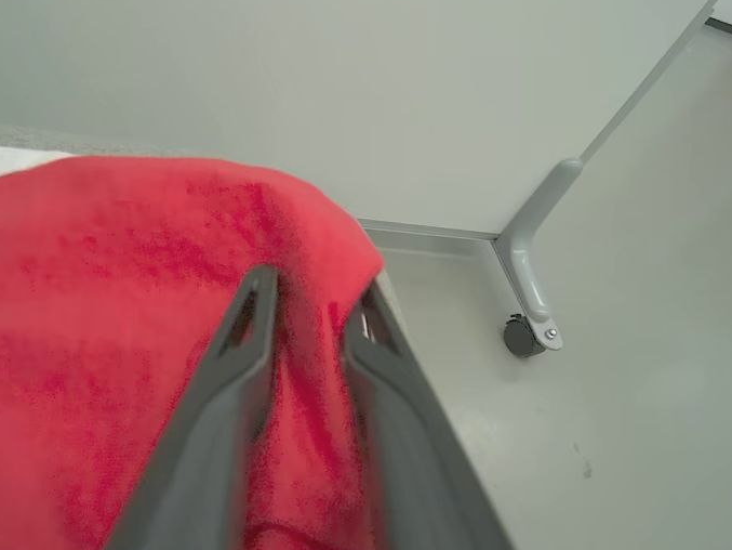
Do you think the spot at pixel (608, 444) or the spot at pixel (228, 1) is closer to the camera?
=> The spot at pixel (228, 1)
Find which of the spot at pixel (228, 60) and the spot at pixel (591, 265) lies farther from the camera.
=> The spot at pixel (591, 265)
Let me know the depth of the spot at pixel (458, 340). Report lengths in mm.
=> Approx. 866 millimeters
The spot at pixel (663, 245) is how far from the camera, in mm?
=> Approx. 1266 millimeters
Estimate the distance that separates the spot at pixel (663, 245) and the spot at pixel (693, 18). Report lengths in mm.
=> Approx. 727 millimeters
What's the camera's distance to the spot at pixel (693, 18), in mm?
=> Approx. 633 millimeters
Distance from the spot at pixel (228, 1) to the spot at pixel (591, 265), in mm?
=> Approx. 894 millimeters
